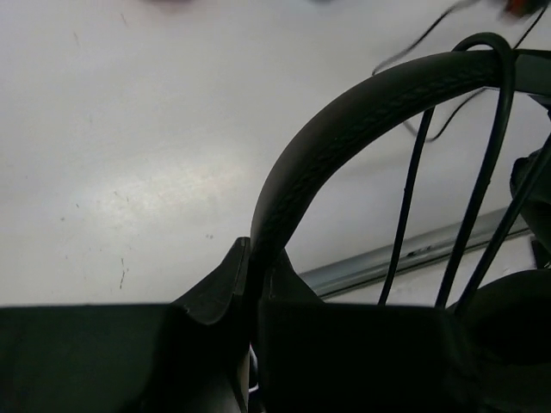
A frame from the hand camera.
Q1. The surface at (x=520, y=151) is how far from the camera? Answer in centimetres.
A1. 46.2 cm

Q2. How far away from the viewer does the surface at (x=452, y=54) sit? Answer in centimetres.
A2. 9.8 cm

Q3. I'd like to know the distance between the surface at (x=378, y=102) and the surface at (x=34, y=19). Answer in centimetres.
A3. 50.6 cm

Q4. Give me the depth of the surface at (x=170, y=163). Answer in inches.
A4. 17.2 in

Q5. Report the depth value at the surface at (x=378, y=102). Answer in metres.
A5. 0.096 m

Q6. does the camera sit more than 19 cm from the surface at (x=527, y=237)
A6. yes

